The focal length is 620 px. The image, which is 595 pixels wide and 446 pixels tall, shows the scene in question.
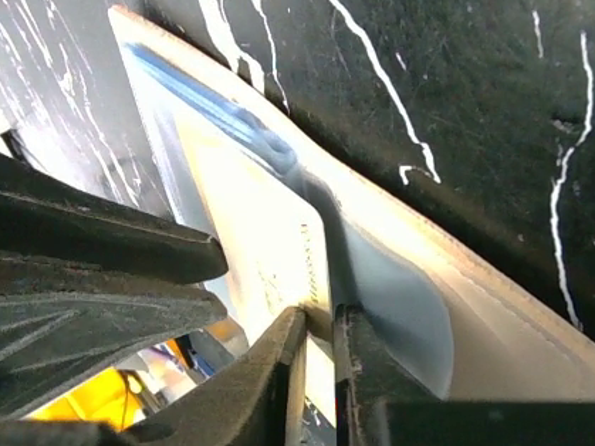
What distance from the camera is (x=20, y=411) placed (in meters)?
0.170

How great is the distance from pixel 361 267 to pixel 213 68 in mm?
59

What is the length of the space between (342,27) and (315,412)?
17.2cm

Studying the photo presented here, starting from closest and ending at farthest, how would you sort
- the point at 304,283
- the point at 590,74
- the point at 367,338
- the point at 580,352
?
the point at 590,74
the point at 580,352
the point at 367,338
the point at 304,283

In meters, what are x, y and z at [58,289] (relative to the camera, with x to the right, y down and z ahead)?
(-0.054, 0.015, 0.145)

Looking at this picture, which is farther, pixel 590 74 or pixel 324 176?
pixel 324 176

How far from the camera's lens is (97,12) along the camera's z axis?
0.208 meters

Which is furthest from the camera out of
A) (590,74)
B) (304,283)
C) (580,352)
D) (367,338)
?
(304,283)

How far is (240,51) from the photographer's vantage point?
5.33 inches

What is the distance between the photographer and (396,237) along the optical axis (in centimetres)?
11.0

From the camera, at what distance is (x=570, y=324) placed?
0.089 meters

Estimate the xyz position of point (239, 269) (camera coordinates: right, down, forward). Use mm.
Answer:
(-16, 13, 179)

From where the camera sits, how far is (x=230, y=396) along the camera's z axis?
3.49 inches

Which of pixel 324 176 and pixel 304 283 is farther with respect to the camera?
pixel 304 283

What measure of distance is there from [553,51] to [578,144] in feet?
0.038

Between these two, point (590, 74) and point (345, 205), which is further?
point (345, 205)

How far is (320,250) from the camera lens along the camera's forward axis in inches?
5.02

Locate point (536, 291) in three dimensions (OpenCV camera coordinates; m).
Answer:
(0.037, 0.011, 0.091)

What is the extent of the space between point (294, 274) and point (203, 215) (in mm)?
51

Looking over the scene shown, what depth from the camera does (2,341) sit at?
0.508 feet

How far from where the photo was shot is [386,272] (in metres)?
0.118

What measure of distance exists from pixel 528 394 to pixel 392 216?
38 millimetres

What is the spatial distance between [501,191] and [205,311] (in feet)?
0.320
